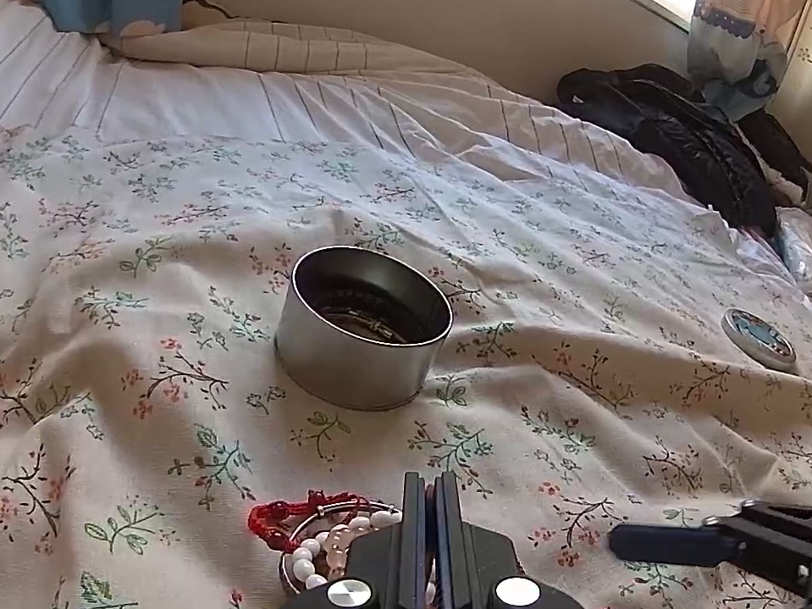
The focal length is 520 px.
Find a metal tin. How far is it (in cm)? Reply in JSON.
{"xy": [383, 312], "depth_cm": 35.2}
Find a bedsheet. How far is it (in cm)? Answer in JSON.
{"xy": [21, 404], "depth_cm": 21.6}
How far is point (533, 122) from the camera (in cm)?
85.4
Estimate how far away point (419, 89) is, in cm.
82.6
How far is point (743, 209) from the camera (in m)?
0.876
